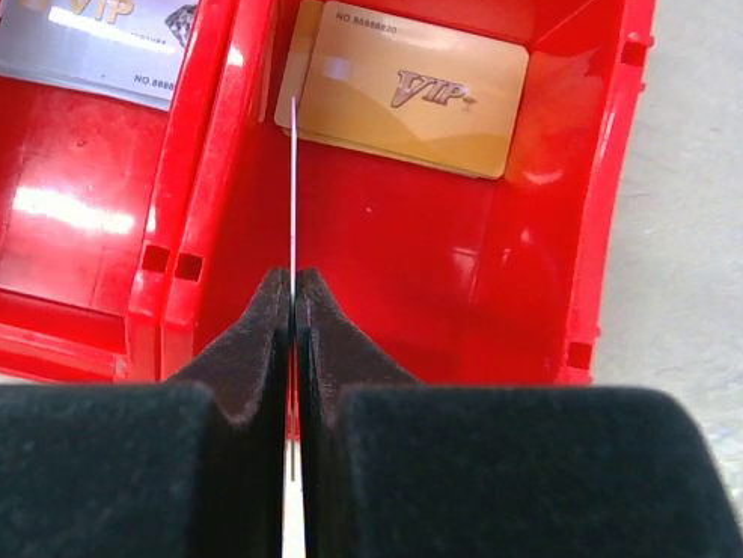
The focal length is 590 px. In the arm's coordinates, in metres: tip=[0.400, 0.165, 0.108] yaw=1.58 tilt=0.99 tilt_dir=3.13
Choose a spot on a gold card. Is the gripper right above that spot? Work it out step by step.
Gold card: pixel (418, 89)
Going straight down, the gripper lands at: (292, 279)
Offset right in the picture ~ 0.051 m
Offset up in the picture ~ 0.075 m
Picture right, in the arm's axes = (cos(yaw), sin(yaw)) = (cos(1.58), sin(1.58)) = (-0.009, 1.000)
Picture up, in the arm's axes = (-sin(yaw), cos(yaw)) = (-1.000, -0.009)
Move = offset right * picture right + offset up * picture up = 0.051 * (-0.009, 1.000) + 0.075 * (-1.000, -0.009) = (-0.075, 0.050) m
Target = tip + move = (0.400, 0.165) + (-0.075, 0.050) = (0.325, 0.215) m
Length of the move = sqrt((-0.075)**2 + 0.050**2) = 0.090 m
Lined up (within 0.02 m)? 0.090 >= 0.02, so no
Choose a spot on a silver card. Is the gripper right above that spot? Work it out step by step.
Silver card: pixel (98, 14)
Going straight down, the gripper lands at: (292, 279)
Offset right in the picture ~ -0.076 m
Offset up in the picture ~ 0.106 m
Picture right, in the arm's axes = (cos(yaw), sin(yaw)) = (cos(1.58), sin(1.58)) = (-0.009, 1.000)
Picture up, in the arm's axes = (-sin(yaw), cos(yaw)) = (-1.000, -0.009)
Move = offset right * picture right + offset up * picture up = -0.076 * (-0.009, 1.000) + 0.106 * (-1.000, -0.009) = (-0.105, -0.077) m
Target = tip + move = (0.400, 0.165) + (-0.105, -0.077) = (0.295, 0.088) m
Length of the move = sqrt((-0.105)**2 + (-0.077)**2) = 0.130 m
Lined up (within 0.02 m)? 0.130 >= 0.02, so no
